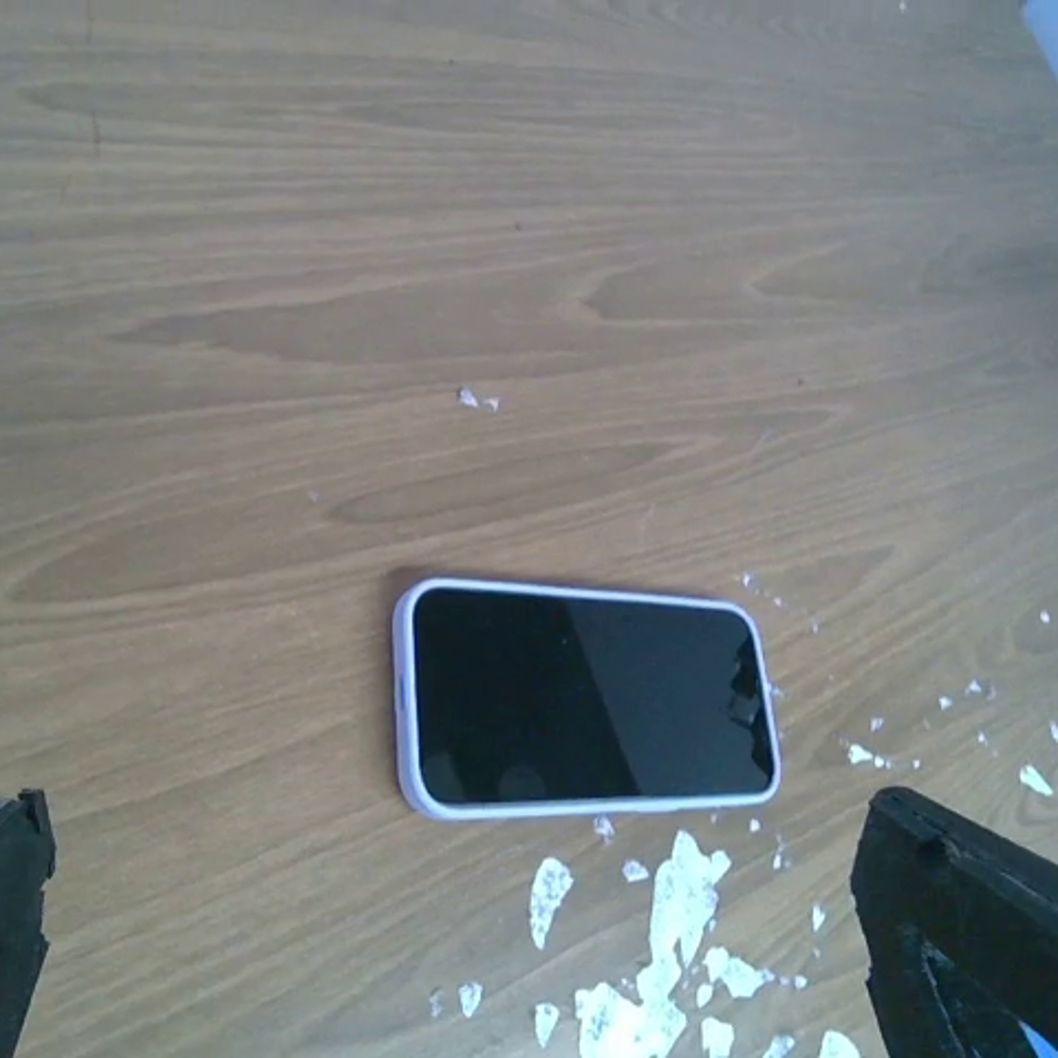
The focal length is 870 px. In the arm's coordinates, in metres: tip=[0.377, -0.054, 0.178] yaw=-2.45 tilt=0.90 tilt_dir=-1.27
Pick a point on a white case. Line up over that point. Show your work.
White case: pixel (404, 640)
Going straight down, the gripper lands at: (191, 865)
Gap right in the picture: about 0.057 m
Gap up in the picture: about 0.066 m
Picture right, in the arm's axes = (cos(yaw), sin(yaw)) = (cos(-2.45), sin(-2.45)) = (-0.770, -0.638)
Picture up, in the arm's axes = (-sin(yaw), cos(yaw)) = (0.638, -0.770)
Move = gap right * picture right + gap up * picture up = 0.057 * (-0.770, -0.638) + 0.066 * (0.638, -0.770) = (-0.002, -0.087) m
Target = tip + move = (0.377, -0.054) + (-0.002, -0.087) = (0.375, -0.141) m
Distance to move = sqrt((-0.002)^2 + (-0.087)^2) = 0.087 m
Lined up before the move (within 0.02 m)? 0.087 >= 0.02, so no
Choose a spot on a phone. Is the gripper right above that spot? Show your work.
Phone: pixel (549, 699)
Going straight down, the gripper lands at: (191, 865)
Gap right in the picture: about 0.110 m
Gap up in the picture: about 0.051 m
Picture right, in the arm's axes = (cos(yaw), sin(yaw)) = (cos(-2.45), sin(-2.45)) = (-0.770, -0.638)
Picture up, in the arm's axes = (-sin(yaw), cos(yaw)) = (0.638, -0.770)
Move = gap right * picture right + gap up * picture up = 0.110 * (-0.770, -0.638) + 0.051 * (0.638, -0.770) = (-0.052, -0.109) m
Target = tip + move = (0.377, -0.054) + (-0.052, -0.109) = (0.325, -0.163) m
Distance to move = sqrt((-0.052)^2 + (-0.109)^2) = 0.121 m
Lined up (within 0.02 m)? 0.121 >= 0.02, so no
